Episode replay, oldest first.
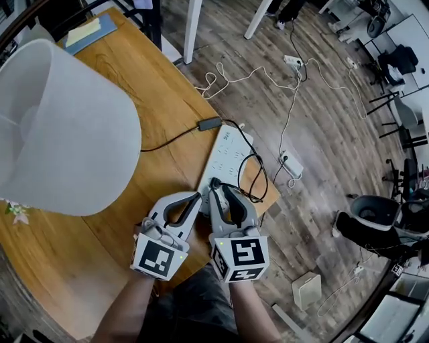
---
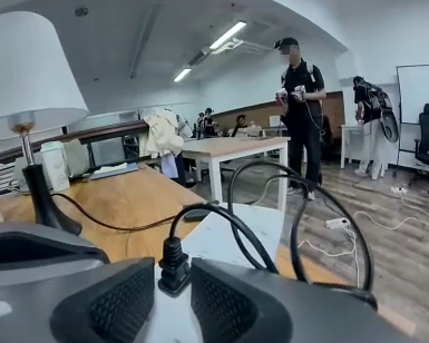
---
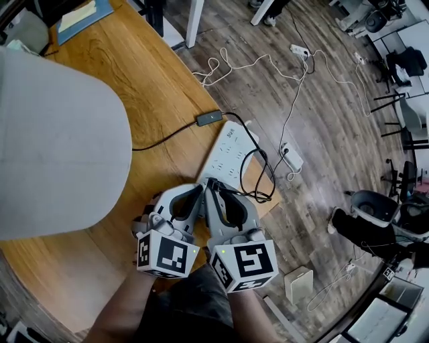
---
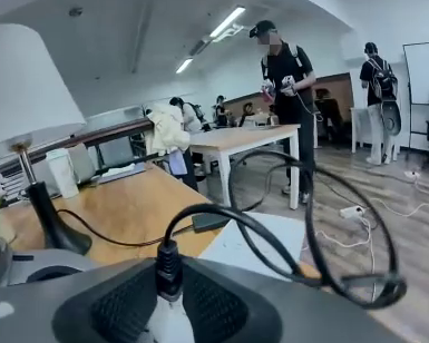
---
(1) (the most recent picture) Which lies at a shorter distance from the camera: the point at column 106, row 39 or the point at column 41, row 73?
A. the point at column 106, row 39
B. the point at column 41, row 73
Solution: B
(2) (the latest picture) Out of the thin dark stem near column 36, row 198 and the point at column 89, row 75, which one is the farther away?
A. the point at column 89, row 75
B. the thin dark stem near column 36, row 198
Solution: A
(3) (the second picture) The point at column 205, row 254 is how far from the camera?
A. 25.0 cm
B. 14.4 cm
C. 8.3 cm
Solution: B
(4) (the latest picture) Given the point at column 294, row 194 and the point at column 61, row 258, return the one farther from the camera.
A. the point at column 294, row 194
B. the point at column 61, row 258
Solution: A
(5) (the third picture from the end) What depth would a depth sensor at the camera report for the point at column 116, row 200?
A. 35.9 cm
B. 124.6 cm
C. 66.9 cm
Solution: A
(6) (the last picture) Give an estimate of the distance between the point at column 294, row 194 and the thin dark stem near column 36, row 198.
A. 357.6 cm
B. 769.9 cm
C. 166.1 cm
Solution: C
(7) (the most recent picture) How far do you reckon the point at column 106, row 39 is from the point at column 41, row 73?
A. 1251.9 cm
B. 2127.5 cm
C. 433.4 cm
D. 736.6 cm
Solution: C
